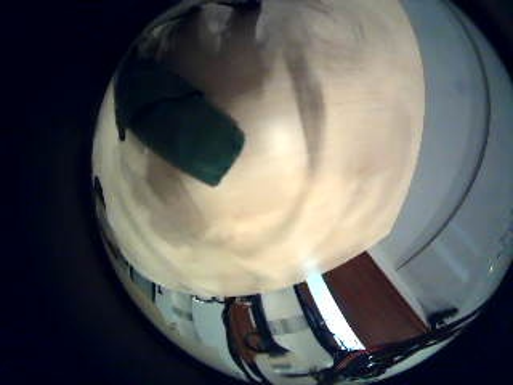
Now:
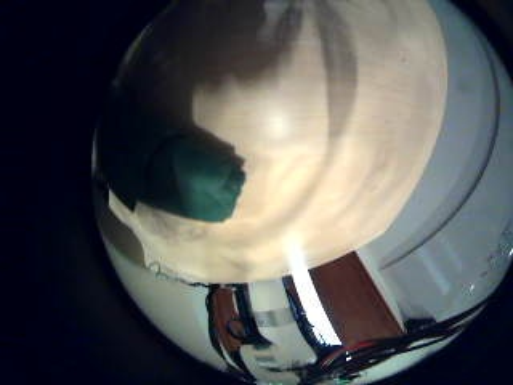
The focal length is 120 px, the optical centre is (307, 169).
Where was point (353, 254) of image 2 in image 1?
[365, 255]
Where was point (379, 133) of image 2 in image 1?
[359, 143]
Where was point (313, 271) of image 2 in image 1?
[326, 276]
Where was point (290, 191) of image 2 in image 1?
[289, 202]
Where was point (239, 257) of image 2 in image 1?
[252, 265]
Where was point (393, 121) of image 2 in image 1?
[372, 129]
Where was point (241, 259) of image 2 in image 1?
[254, 266]
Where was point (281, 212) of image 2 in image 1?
[284, 220]
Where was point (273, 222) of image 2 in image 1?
[278, 229]
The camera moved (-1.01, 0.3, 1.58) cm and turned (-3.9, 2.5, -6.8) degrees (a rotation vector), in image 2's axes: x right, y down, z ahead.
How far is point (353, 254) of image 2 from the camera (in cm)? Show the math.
Same point in image 1: (365, 255)
Lens distortion: too large to triangulate
Depth by eye ≈ 97.9 cm
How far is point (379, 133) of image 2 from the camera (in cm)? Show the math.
Same point in image 1: (359, 143)
Lens distortion: too large to triangulate
Depth by eye ≈ 7.5 cm
